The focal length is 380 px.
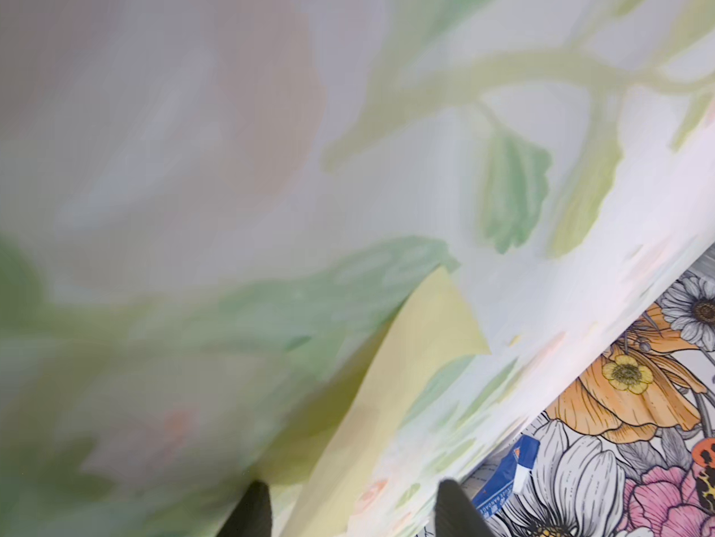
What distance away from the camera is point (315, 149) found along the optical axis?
46 millimetres

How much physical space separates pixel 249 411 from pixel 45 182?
48 millimetres

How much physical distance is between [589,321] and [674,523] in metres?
0.414

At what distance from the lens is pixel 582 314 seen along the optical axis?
0.221m

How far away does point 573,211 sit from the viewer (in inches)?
4.34

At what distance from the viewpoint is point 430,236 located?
0.235 ft

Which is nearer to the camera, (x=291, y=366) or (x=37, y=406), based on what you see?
(x=37, y=406)

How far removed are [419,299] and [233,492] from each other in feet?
0.190

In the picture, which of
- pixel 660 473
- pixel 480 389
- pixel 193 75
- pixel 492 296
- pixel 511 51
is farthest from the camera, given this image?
pixel 660 473

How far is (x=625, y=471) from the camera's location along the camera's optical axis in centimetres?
50.7

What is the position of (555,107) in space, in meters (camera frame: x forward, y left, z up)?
(0.072, -0.037, 0.028)

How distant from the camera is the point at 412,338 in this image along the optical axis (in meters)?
0.091

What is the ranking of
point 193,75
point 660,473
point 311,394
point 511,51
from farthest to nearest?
point 660,473
point 311,394
point 511,51
point 193,75

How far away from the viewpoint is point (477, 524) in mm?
76

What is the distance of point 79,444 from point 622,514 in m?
0.636

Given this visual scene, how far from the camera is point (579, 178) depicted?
99mm

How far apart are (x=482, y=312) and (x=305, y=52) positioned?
0.090 metres

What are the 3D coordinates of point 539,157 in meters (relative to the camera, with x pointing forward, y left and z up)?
(0.079, -0.037, 0.021)

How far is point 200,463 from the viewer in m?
0.069

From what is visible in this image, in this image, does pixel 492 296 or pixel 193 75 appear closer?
pixel 193 75

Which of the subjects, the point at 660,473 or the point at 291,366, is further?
the point at 660,473

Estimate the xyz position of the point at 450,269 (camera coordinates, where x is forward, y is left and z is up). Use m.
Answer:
(0.083, -0.020, 0.000)
